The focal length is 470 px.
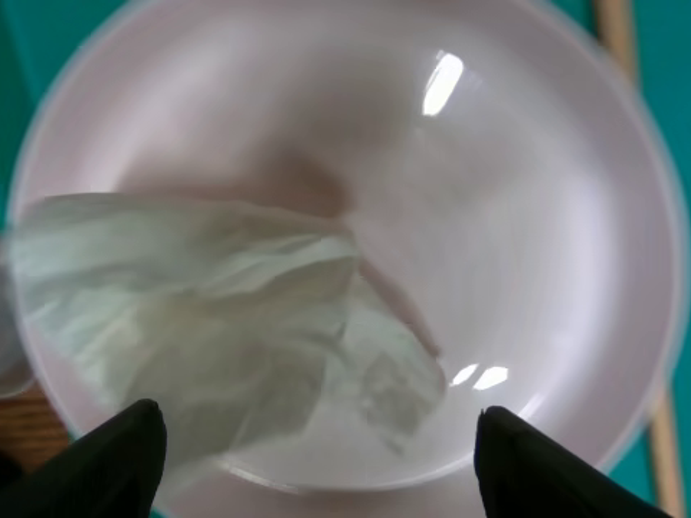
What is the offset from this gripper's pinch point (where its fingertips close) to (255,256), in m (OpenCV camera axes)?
(-0.022, -0.035, 0.044)

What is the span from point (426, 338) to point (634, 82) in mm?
95

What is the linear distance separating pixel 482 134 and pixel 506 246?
0.035 m

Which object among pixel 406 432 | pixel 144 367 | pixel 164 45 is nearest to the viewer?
pixel 164 45

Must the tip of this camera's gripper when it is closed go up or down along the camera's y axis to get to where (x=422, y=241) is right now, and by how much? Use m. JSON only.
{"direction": "up", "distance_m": 0.040}

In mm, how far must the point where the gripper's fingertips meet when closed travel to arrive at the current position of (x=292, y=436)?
78

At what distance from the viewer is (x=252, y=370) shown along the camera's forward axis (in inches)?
5.89

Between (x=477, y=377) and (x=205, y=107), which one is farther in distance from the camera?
(x=477, y=377)

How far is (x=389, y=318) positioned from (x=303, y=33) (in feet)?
0.290

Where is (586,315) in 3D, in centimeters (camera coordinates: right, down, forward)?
(7.3, 1.7, 14.5)

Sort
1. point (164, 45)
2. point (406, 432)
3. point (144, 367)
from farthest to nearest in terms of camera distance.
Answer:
1. point (406, 432)
2. point (144, 367)
3. point (164, 45)

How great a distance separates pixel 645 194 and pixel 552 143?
0.094 feet

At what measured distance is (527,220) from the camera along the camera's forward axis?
0.463ft

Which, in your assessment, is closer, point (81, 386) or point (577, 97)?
point (577, 97)

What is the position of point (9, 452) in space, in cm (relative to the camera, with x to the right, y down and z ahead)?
(-14.3, 8.2, 18.9)

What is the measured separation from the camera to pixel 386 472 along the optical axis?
173 mm

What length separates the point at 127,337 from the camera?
0.143 metres

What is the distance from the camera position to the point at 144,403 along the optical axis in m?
0.088

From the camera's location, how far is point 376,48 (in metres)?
0.126

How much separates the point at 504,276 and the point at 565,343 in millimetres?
29

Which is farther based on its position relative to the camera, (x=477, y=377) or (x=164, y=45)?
(x=477, y=377)

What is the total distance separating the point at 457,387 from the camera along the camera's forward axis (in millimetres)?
161

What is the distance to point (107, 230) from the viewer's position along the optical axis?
13.8 centimetres

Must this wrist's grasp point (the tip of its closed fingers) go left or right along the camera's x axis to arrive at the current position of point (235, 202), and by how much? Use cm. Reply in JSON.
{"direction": "left", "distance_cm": 2.9}

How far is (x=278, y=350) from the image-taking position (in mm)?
150

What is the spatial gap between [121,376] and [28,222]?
5.6cm

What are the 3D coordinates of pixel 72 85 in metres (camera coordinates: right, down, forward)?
(-0.077, -0.049, 0.127)
